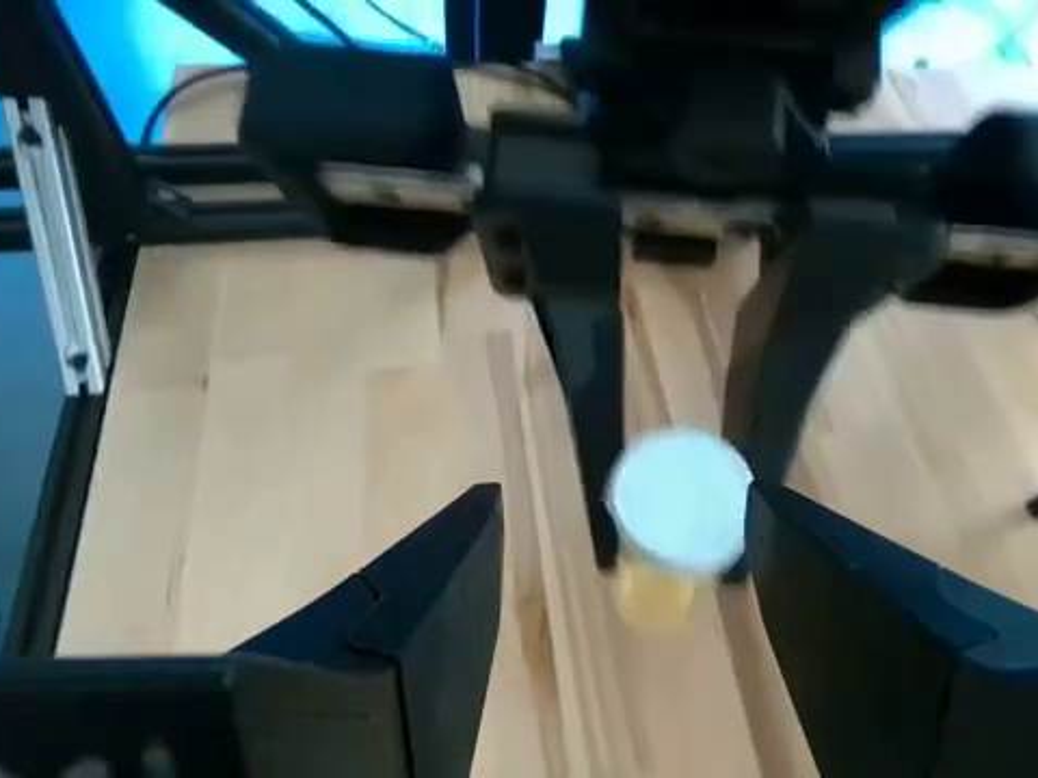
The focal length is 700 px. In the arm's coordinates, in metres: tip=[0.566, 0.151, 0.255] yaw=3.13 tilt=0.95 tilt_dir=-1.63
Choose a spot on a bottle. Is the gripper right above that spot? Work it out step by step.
Bottle: at (675, 519)
Spot straight below the gripper: (553, 734)
Gap right in the image ≈ 0.011 m
Gap up in the image ≈ 0.008 m
Image right, in the arm's axes = (cos(yaw), sin(yaw)) = (cos(3.13), sin(3.13)) = (-1.000, 0.012)
Image up, in the arm's axes = (-sin(yaw), cos(yaw)) = (-0.012, -1.000)
Move = gap right * image right + gap up * image up = 0.011 * (-1.000, 0.012) + 0.008 * (-0.012, -1.000) = (-0.011, -0.008) m
New position = tip + move = (0.566, 0.151) + (-0.011, -0.008) = (0.555, 0.143) m
Length of the move = sqrt((-0.011)^2 + (-0.008)^2) = 0.014 m
Lined up (within 0.02 m)? 0.014 < 0.02, so yes
